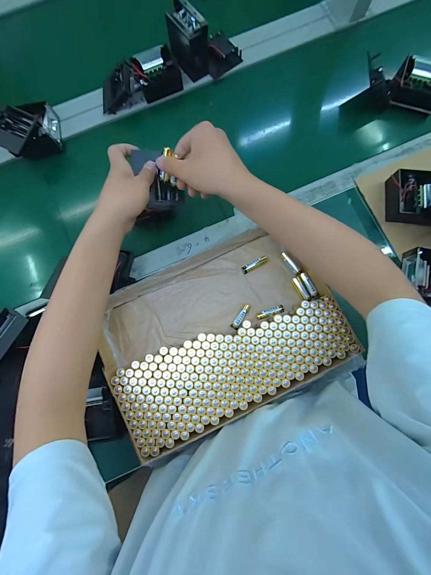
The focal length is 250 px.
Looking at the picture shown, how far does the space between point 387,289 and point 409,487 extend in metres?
0.201

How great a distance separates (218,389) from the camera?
1.270ft

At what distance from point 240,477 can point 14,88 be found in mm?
1179

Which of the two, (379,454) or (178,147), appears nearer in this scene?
(379,454)

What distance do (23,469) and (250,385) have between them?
284 millimetres

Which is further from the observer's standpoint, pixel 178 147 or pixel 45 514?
pixel 178 147

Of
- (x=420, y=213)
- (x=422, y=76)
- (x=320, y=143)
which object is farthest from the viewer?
(x=320, y=143)

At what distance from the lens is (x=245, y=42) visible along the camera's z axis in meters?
0.557

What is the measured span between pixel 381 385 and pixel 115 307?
40.5 cm

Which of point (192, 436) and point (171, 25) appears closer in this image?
point (192, 436)

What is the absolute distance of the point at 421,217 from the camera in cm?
44.8

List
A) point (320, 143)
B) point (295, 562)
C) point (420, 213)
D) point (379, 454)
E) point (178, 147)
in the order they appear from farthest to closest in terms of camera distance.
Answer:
1. point (320, 143)
2. point (420, 213)
3. point (178, 147)
4. point (379, 454)
5. point (295, 562)

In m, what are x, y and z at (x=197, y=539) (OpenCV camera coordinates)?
(-0.015, 0.208, 0.207)

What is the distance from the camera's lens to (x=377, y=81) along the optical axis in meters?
0.473

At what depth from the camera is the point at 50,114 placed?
0.529 meters

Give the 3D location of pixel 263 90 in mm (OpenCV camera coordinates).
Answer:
(128, -520, 659)

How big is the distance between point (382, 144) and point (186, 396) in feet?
2.343

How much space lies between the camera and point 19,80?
30.85 inches

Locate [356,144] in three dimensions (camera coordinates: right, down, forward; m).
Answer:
(0.361, -0.367, 0.642)

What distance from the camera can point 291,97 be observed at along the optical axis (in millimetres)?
705

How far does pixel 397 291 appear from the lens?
0.298m

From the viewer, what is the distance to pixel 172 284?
44.6 centimetres

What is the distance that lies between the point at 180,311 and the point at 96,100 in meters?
0.504
